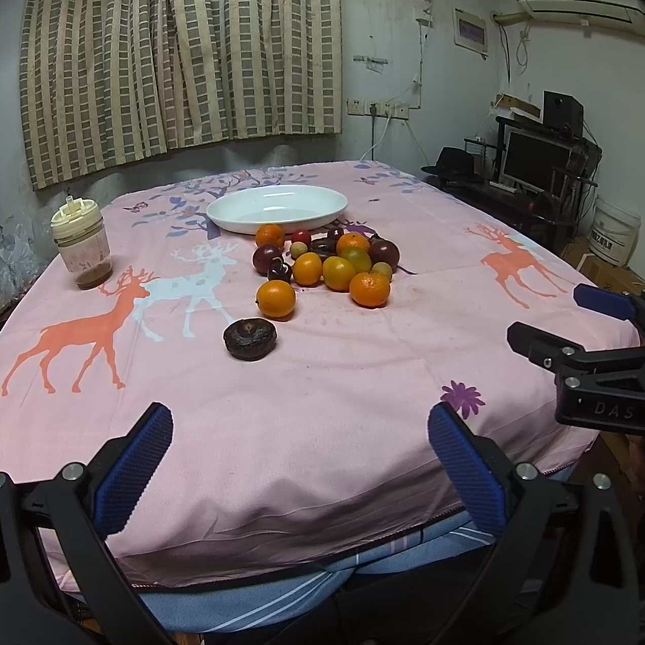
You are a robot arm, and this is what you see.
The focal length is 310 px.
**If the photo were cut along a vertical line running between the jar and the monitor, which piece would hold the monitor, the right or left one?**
right

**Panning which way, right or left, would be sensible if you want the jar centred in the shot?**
left

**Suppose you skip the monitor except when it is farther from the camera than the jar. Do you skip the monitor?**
no

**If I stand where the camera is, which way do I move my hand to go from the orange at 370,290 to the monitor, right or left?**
right

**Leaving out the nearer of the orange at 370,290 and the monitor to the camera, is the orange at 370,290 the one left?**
no

